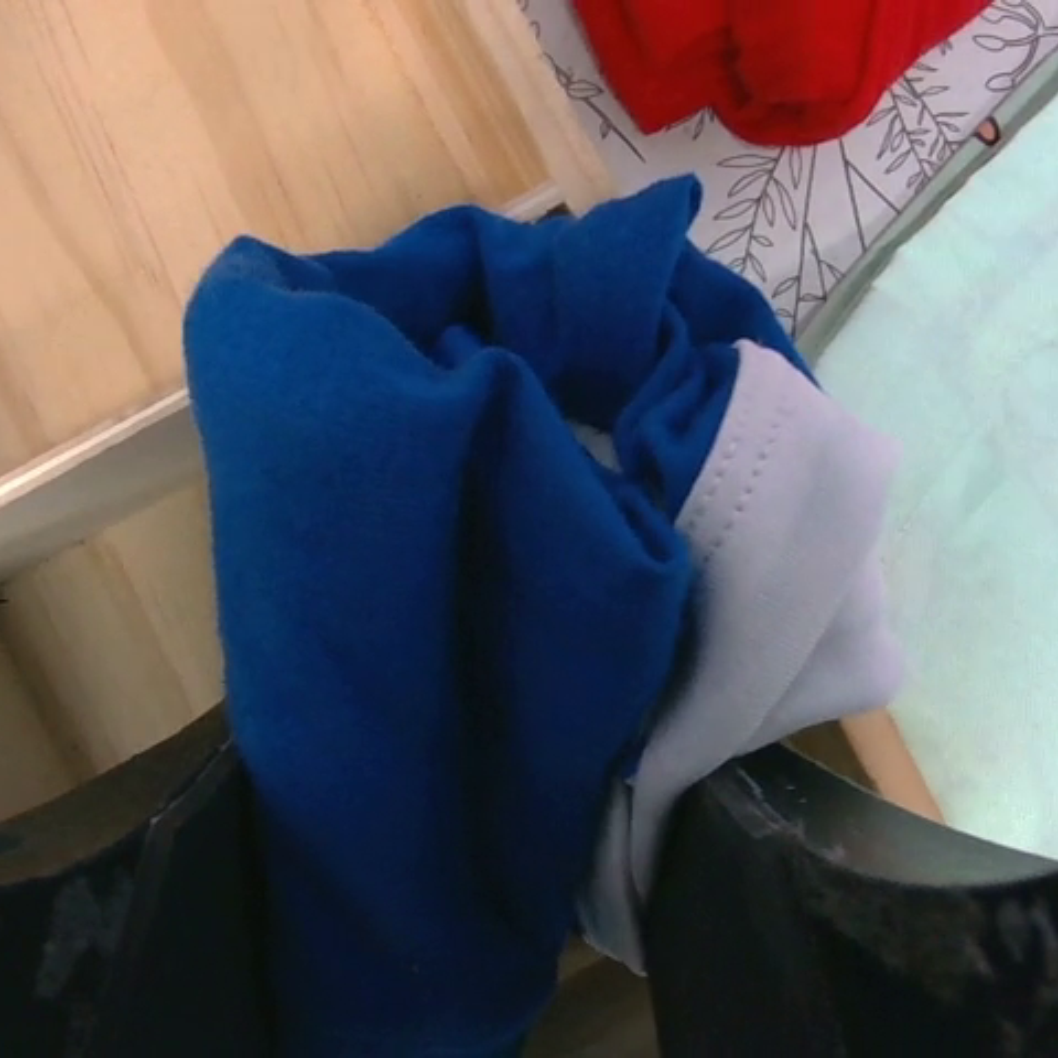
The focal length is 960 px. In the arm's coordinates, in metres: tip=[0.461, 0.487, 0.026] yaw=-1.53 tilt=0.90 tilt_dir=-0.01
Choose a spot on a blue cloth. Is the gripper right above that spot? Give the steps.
Blue cloth: pixel (452, 567)
Going straight down, the gripper lands at: (467, 657)
Gap right in the picture ≈ -0.004 m
Gap up in the picture ≈ 0.014 m
Picture right, in the arm's axes = (cos(yaw), sin(yaw)) = (cos(-1.53), sin(-1.53)) = (0.041, -0.999)
Picture up, in the arm's axes = (-sin(yaw), cos(yaw)) = (0.999, 0.041)
Move = gap right × picture right + gap up × picture up = -0.004 × (0.041, -0.999) + 0.014 × (0.999, 0.041) = (0.014, 0.005) m
Goal = tip + move = (0.461, 0.487) + (0.014, 0.005) = (0.475, 0.492) m
Length of the move = √(0.014² + 0.005²) = 0.015 m
Lined up (within 0.02 m)? 0.015 < 0.02, so yes
